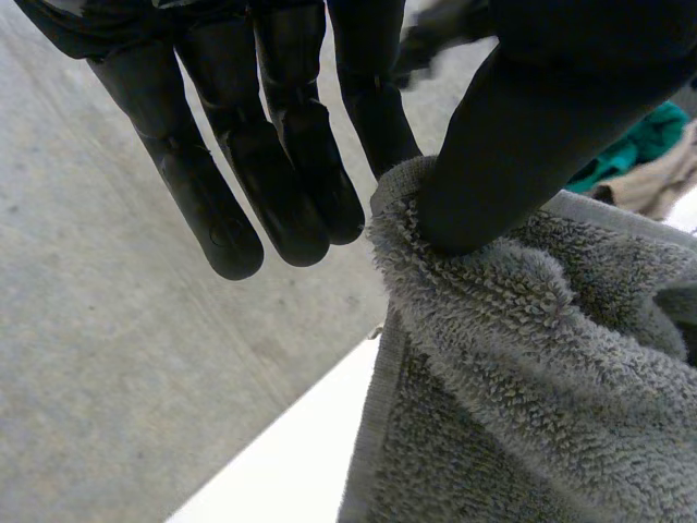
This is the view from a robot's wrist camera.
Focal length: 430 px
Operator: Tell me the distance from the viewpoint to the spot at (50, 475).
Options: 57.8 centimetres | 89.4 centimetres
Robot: 57.8 centimetres
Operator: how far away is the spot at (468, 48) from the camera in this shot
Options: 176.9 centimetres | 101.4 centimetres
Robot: 101.4 centimetres
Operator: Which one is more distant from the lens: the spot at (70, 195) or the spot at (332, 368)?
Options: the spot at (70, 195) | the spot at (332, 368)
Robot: the spot at (332, 368)
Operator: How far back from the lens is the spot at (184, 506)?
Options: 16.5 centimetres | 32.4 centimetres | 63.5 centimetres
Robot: 63.5 centimetres
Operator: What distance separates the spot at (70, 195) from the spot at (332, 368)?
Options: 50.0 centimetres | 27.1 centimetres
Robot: 50.0 centimetres
